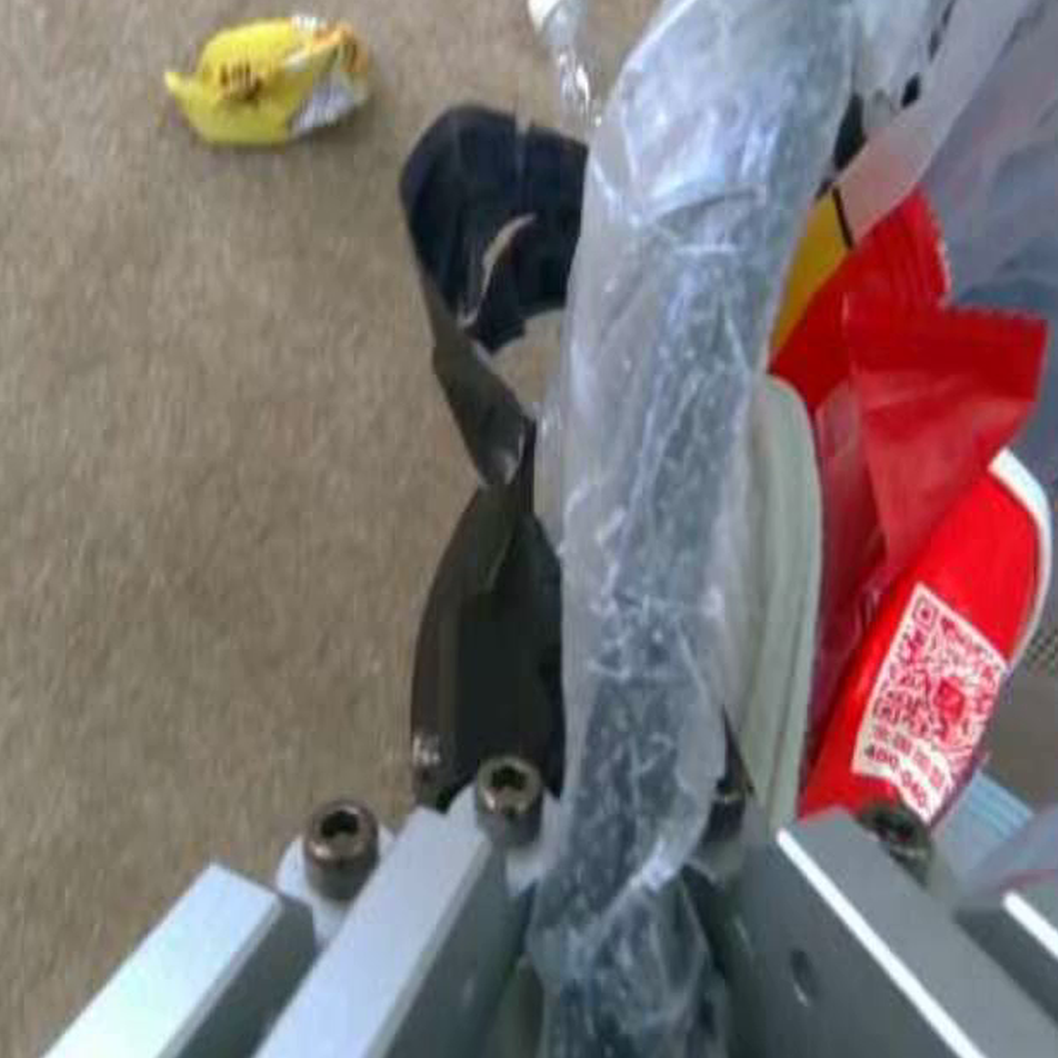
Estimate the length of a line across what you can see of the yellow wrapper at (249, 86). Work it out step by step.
Actual span ≈ 9.4 cm
Opposite edges: (175, 107), (366, 55)
Apparent span = sqrt((366 - 175)^2 + (107 - 55)^2) = 198 px
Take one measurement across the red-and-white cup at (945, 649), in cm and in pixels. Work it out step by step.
Actual span ≈ 2.7 cm
Opposite edges: (874, 618), (1008, 677)
Apparent span = sqrt((1008 - 874)^2 + (677 - 618)^2) = 146 px
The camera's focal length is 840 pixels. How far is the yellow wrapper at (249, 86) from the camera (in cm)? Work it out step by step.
Depth = focal length * actual span / apparent span = 840 * 9.4 / 198 = 39.9 cm
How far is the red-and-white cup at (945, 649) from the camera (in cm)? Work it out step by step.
Depth = focal length * actual span / apparent span = 840 * 2.7 / 146 = 15.5 cm
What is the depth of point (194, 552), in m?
0.360
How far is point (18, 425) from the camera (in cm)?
36.4
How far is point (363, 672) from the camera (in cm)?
35.6
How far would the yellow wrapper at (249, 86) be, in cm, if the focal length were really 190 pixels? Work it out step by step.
Depth = focal length * actual span / apparent span = 190 * 9.4 / 198 = 9.0 cm
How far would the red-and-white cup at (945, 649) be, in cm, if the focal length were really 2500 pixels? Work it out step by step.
Depth = focal length * actual span / apparent span = 2500 * 2.7 / 146 = 46.2 cm
